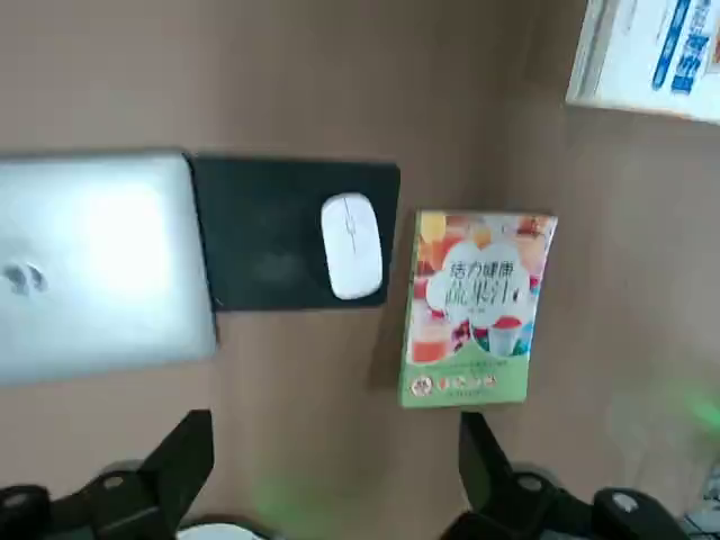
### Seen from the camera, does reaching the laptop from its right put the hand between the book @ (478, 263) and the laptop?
yes

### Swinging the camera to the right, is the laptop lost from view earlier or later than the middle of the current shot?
earlier

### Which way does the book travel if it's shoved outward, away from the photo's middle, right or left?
right

